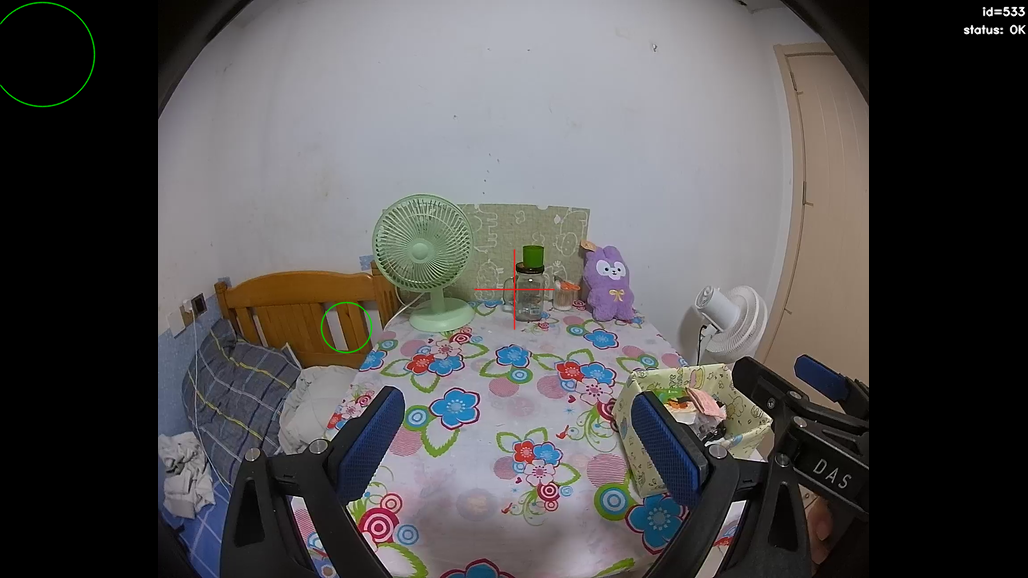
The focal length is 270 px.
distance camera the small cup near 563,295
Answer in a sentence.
The small cup near 563,295 sits about 743 mm away.
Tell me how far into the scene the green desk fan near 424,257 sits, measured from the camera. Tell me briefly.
Depth: 520 mm.
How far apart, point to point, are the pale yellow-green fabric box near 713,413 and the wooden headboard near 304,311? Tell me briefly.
About 1097 mm apart.
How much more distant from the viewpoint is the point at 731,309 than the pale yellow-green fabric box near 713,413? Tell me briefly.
Looks like 426 mm.
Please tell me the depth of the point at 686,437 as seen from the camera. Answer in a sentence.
That's 73 mm.
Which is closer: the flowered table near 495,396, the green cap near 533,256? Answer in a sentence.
The flowered table is closest.
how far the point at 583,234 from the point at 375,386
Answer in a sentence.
I'd say 663 mm.
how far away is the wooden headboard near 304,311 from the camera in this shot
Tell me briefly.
Close to 733 mm.
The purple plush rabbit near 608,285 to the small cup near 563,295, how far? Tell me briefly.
Roughly 126 mm in a straight line.
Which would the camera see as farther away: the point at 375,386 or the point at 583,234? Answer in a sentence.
I think the point at 583,234.
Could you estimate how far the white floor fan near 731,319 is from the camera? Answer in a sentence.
That's 702 mm.
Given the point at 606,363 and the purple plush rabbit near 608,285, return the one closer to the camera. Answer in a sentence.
That's the point at 606,363.
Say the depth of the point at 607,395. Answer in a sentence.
It's 448 mm away.
